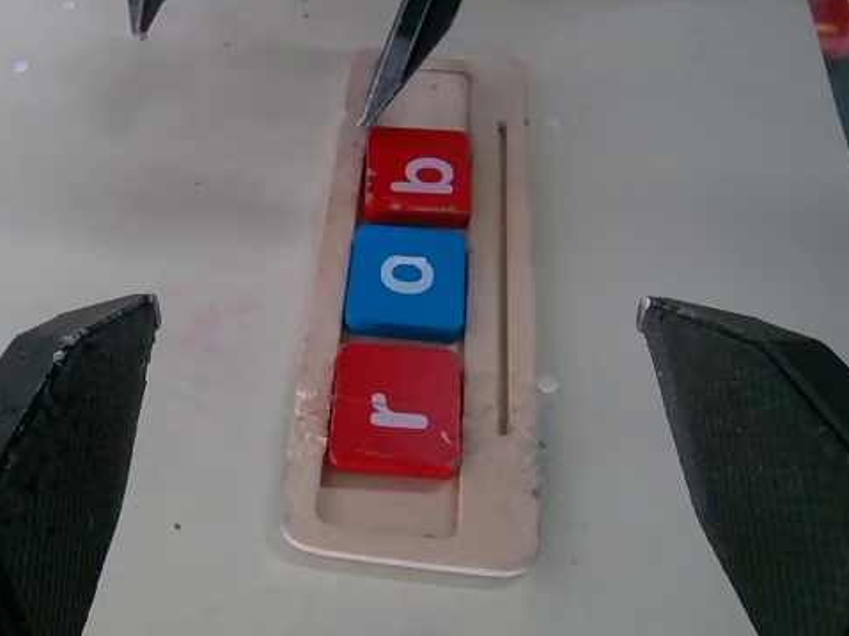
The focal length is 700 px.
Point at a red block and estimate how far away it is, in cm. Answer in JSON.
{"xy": [397, 392], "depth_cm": 17.2}
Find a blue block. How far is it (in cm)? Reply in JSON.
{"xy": [405, 293], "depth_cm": 18.7}
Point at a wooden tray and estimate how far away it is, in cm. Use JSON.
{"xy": [472, 523], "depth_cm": 16.1}
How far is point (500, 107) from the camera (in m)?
0.230
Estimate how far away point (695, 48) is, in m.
0.256
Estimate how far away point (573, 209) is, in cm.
21.6
